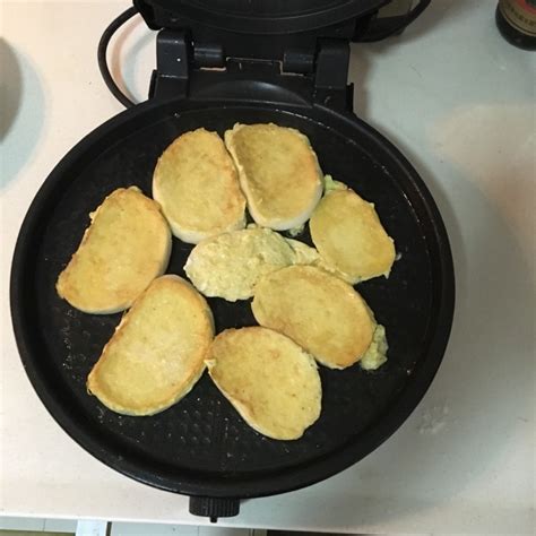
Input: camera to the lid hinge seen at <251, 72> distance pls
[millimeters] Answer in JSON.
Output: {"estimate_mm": 794}
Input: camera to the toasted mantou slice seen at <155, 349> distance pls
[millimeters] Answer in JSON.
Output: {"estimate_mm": 736}
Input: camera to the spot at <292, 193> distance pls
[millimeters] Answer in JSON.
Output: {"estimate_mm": 768}
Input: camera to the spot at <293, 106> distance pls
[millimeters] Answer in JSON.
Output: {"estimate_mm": 800}
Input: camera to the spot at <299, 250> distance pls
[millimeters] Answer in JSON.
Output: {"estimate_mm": 765}
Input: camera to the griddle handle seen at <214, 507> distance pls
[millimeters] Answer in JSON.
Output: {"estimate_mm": 707}
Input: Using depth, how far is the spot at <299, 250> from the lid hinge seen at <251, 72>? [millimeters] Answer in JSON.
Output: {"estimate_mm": 140}
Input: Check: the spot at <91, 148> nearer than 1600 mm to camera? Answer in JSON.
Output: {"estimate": true}
